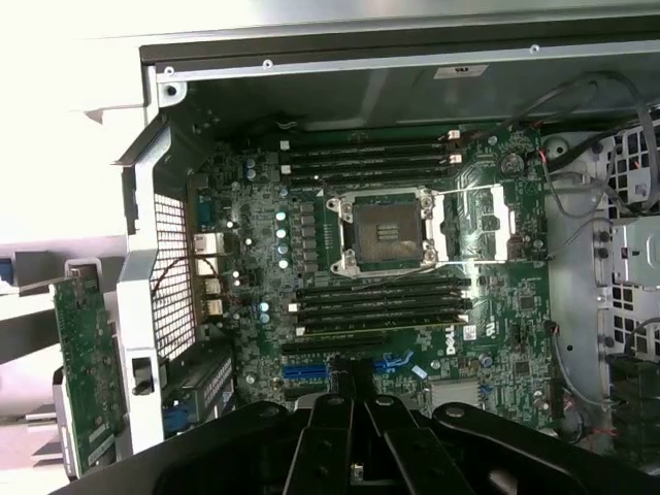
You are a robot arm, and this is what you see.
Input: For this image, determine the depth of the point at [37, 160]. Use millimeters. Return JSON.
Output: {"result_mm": 367}
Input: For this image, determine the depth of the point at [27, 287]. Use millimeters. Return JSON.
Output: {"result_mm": 333}
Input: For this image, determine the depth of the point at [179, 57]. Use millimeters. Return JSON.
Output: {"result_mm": 202}
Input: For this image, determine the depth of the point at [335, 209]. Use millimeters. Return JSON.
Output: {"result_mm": 352}
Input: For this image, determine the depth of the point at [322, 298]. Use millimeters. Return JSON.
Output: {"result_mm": 353}
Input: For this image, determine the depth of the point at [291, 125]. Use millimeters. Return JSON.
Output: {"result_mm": 332}
